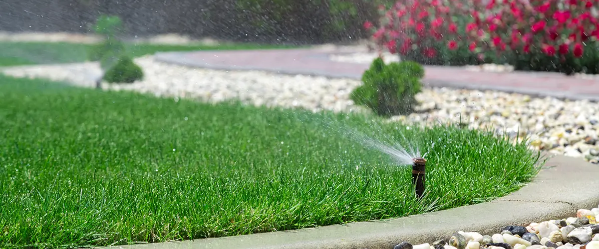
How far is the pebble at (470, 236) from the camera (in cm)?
273.2
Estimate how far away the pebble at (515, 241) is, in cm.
274.0
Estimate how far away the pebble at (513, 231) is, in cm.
284.0
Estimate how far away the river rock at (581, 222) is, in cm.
301.0
